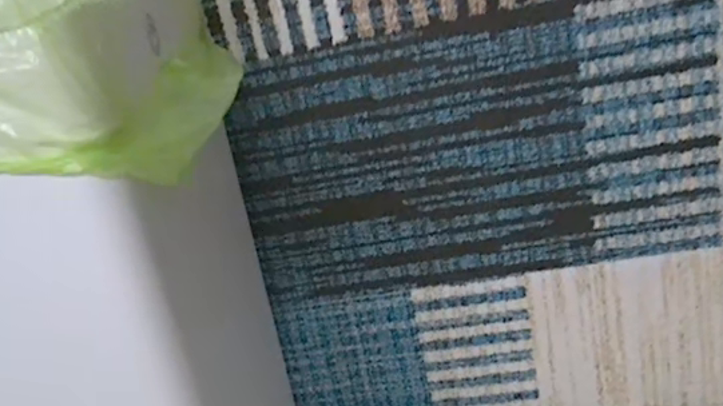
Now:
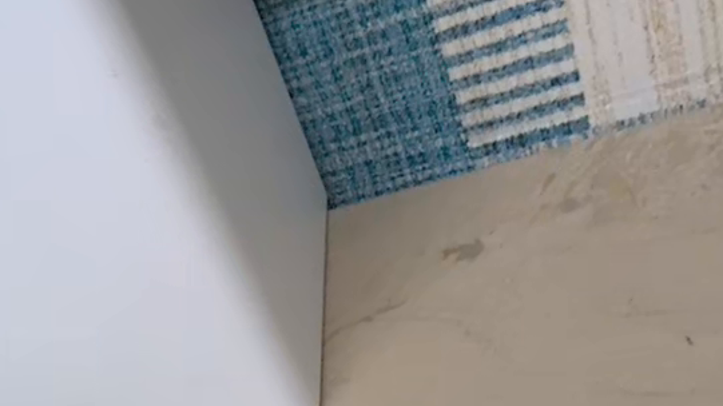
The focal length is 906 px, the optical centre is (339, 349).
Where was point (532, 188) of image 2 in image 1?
out of view
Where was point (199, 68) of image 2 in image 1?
[232, 393]
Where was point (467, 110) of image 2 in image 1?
out of view
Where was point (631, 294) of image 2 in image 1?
out of view
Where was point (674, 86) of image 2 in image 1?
out of view
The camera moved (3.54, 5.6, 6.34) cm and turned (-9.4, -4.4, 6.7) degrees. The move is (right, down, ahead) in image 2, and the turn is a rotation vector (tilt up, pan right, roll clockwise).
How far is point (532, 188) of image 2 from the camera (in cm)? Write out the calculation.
Same point in image 1: out of view, so can't triangulate
Depth by eye ≈ 47.2 cm
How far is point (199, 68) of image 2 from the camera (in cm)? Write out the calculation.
Same point in image 1: (232, 393)
Lens distortion: small, but non-square pixels can throw off triangulation
Depth by eye ≈ 34.9 cm
